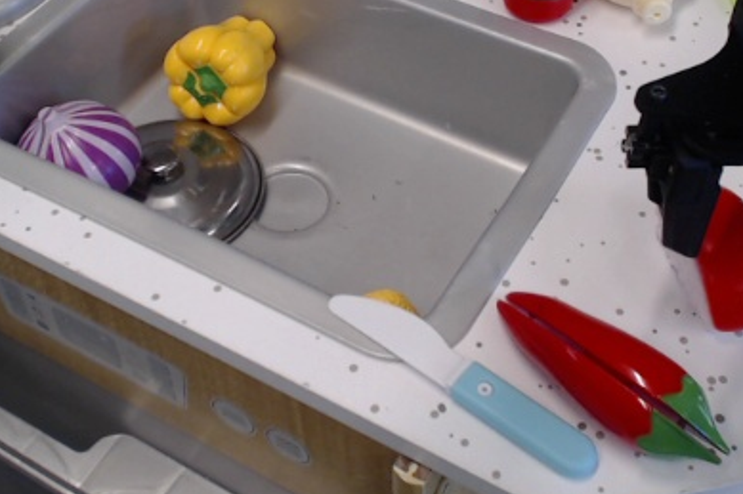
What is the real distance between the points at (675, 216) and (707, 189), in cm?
1.5
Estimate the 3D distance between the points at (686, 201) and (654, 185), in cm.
3.2
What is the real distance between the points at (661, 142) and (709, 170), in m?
0.017
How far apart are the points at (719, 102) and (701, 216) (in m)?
0.041
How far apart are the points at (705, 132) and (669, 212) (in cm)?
3.0
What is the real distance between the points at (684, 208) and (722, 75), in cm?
4.3
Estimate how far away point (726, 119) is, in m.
0.338
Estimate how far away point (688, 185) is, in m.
0.351
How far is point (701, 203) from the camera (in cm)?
35.8
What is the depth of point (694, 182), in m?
0.350
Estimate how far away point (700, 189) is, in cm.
35.3
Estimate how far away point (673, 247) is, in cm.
37.6
